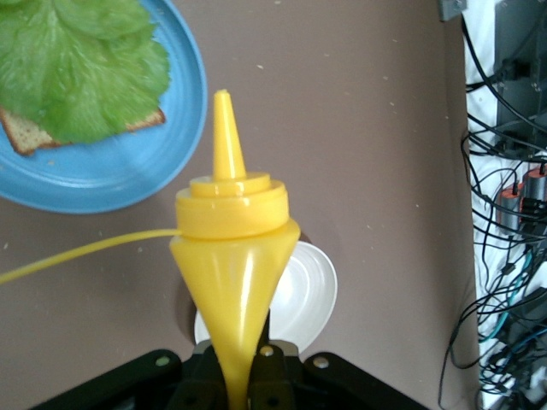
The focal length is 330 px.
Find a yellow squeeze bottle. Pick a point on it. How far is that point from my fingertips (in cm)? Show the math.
Where the fingertips would meet: at (253, 326), depth ≈ 16.4 cm
Yellow squeeze bottle: at (234, 245), depth ≈ 10.3 cm
Ahead = object depth - fingertip depth = 10.3 - 16.4 = -6.1 cm
Right of the fingertips ≈ -0.2 cm
Down from the fingertips ≈ -4.8 cm
Total distance = √(ahead² + right² + down²) = √((-6.1)² + (-0.2)² + (-4.8)²) = 7.8 cm
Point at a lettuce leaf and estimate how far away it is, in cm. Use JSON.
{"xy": [84, 68], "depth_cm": 23.1}
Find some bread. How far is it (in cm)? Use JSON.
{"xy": [26, 136], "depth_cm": 24.6}
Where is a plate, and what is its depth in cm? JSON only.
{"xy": [114, 172], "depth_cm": 29.6}
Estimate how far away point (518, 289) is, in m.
0.79
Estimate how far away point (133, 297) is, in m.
0.35
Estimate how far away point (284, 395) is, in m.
0.09
